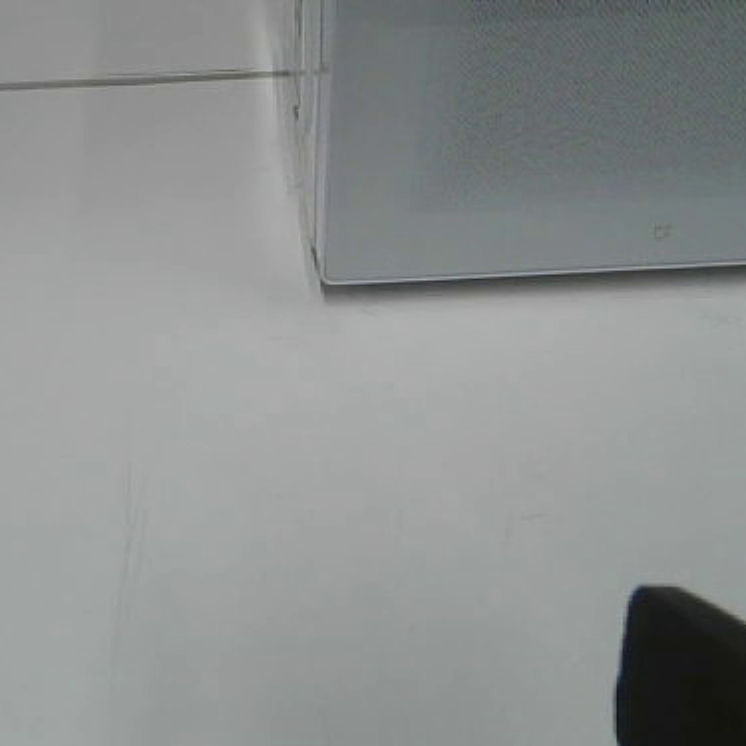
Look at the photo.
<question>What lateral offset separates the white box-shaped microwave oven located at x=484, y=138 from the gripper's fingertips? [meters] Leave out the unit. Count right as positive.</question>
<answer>+0.123</answer>
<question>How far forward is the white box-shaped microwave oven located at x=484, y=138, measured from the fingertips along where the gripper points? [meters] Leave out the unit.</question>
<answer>0.373</answer>
